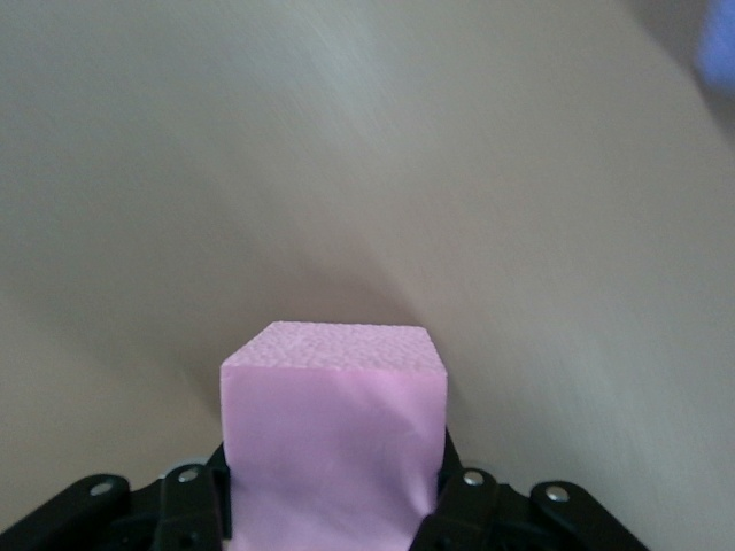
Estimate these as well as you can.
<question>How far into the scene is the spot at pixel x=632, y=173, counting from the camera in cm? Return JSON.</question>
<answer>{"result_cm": 16.2}</answer>
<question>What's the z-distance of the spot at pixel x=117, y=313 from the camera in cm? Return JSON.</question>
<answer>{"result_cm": 17.9}</answer>
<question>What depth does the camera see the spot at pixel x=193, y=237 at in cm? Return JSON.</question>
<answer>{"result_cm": 17.4}</answer>
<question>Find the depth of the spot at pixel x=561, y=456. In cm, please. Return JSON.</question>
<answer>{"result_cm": 17.4}</answer>
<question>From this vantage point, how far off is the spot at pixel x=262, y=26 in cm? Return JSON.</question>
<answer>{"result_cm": 16.5}</answer>
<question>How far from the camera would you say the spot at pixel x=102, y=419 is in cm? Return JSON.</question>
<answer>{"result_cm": 18.4}</answer>
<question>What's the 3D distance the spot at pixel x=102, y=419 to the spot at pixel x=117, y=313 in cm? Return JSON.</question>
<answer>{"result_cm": 4.6}</answer>
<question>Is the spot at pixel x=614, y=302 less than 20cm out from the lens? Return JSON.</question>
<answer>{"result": true}</answer>
